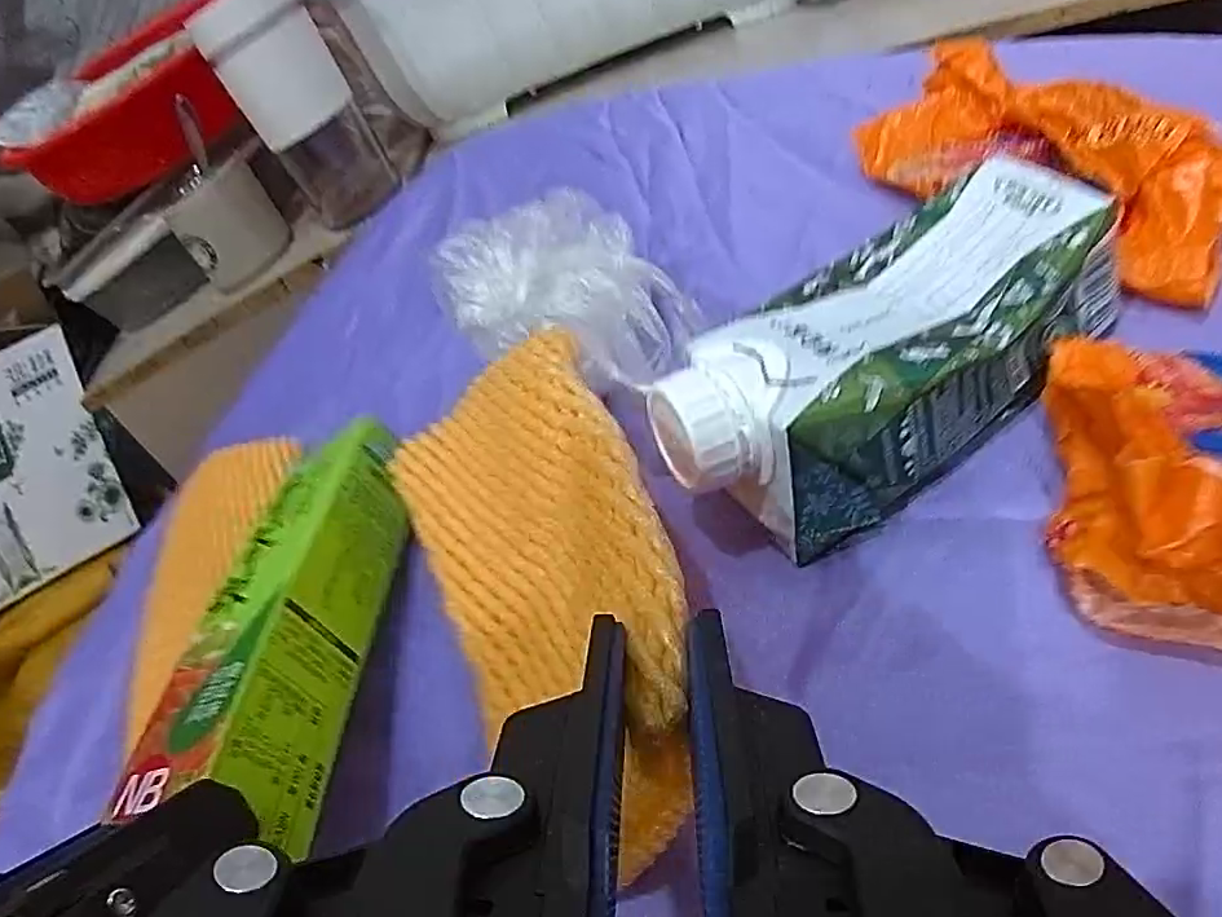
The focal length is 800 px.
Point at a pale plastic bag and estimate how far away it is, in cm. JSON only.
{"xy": [556, 260], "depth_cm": 24.9}
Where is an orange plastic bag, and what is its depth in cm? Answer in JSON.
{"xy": [1173, 179], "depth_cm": 20.2}
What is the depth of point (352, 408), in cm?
30.8
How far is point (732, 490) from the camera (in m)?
0.194
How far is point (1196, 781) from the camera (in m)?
0.119
